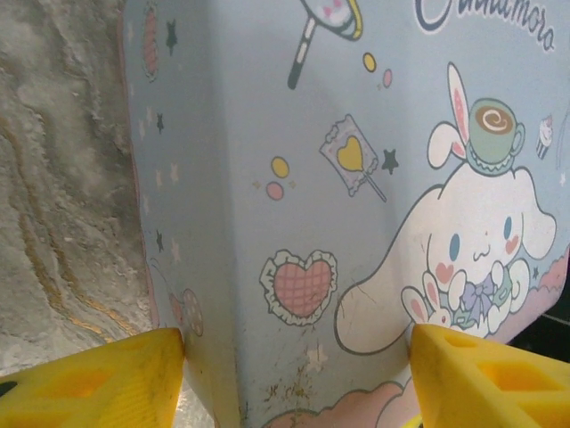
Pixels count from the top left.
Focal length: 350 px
The spot at pixel [298, 352] from the spot at pixel [143, 99], distance (cm)? No need to be exact.
=> 7 cm
Give me the direct distance from the spot at pixel [476, 158] to the spot at pixel [292, 343]. Report lengths in cm. No need to be exact.
=> 8 cm
I'm trying to figure out if the spot at pixel [289, 188] or the spot at pixel [143, 99] is closer to the camera. Which?
=> The spot at pixel [289, 188]
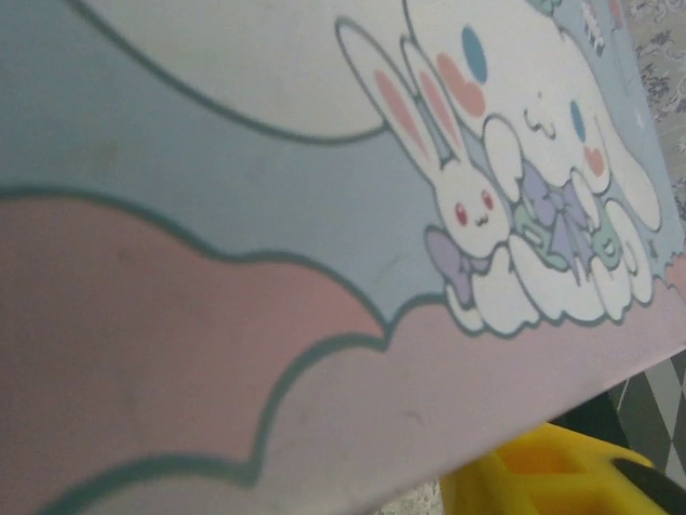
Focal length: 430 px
The spot at pixel [441, 259] from the spot at pixel [17, 308], distance (cm)? No need to be exact.
=> 5 cm
Give me the direct distance from the spot at pixel [277, 30] to the spot at pixel [377, 422]. Report lengths in cm. No need to be exact.
=> 5 cm
I'm trying to figure out if the spot at pixel [151, 358] or the spot at pixel [441, 259] is closer to the camera. Which?
=> The spot at pixel [151, 358]
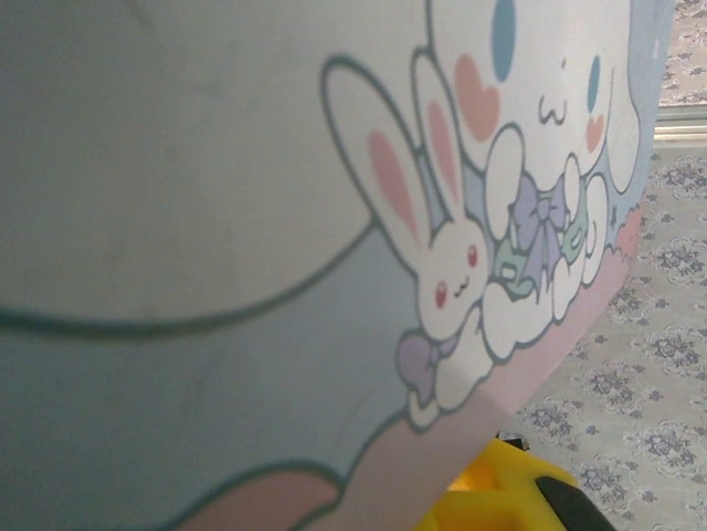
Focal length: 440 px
The spot at pixel [678, 466] from the spot at pixel [689, 430], distance (cm)? No need to be exact.
=> 4 cm
Give me the direct distance from the spot at pixel [572, 378] to the spot at pixel [604, 424]. Report lengths in cm. No need to be exact.
=> 6 cm
I'm trying to figure out if the spot at pixel [604, 424] or the spot at pixel [477, 451] is closer to the camera. Which?
=> The spot at pixel [477, 451]
